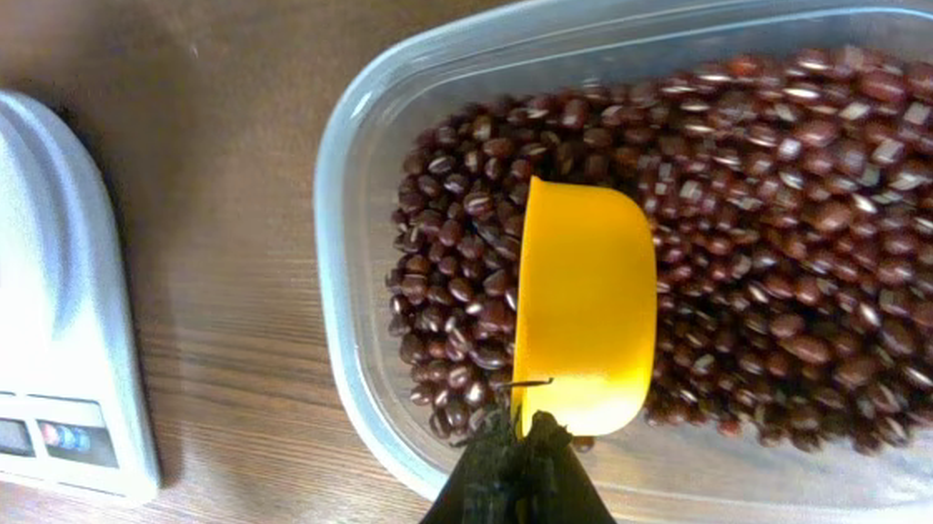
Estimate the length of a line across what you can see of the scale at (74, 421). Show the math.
True size ≈ 19.3 cm
Edges: (78, 142), (78, 494)
Apparent size = 494 - 142 = 352 px
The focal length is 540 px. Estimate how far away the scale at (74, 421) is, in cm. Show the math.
Distance = focal length · true size / apparent size = 540 · 19.3 / 352 = 29.6 cm
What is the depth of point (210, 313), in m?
0.265
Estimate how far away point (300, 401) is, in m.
0.249
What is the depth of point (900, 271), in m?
0.120
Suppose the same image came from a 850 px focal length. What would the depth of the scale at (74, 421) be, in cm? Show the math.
Distance = focal length · true size / apparent size = 850 · 19.3 / 352 = 46.6 cm
